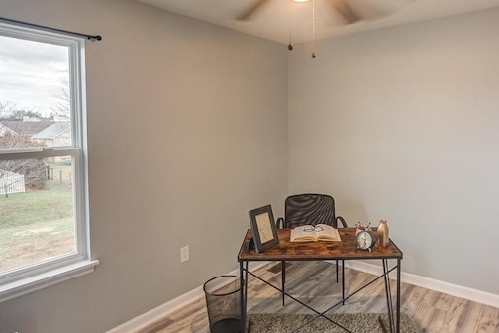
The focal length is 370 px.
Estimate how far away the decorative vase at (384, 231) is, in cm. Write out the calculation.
Edge pixels: (382, 219), (383, 247)
Physical span ≈ 16.3 cm
Span in pixels = √((383 − 382)² + (247 − 219)²) = 28 px
Distance = focal length × physical span ÷ span in pixels = 370 × 16.3 ÷ 28 = 215.4 cm
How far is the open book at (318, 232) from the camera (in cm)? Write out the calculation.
Edge pixels: (290, 233), (338, 232)
Physical span ≈ 30.1 cm
Span in pixels = √((338 − 290)² + (233 − 232)²) = 48 px
Distance = focal length × physical span ÷ span in pixels = 370 × 30.1 ÷ 48 = 232.0 cm
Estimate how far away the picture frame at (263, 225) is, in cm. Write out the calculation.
Edge pixels: (259, 207), (267, 249)
Physical span ≈ 25.2 cm
Span in pixels = √((267 − 259)² + (249 − 207)²) = 43 px
Distance = focal length × physical span ÷ span in pixels = 370 × 25.2 ÷ 43 = 216.8 cm
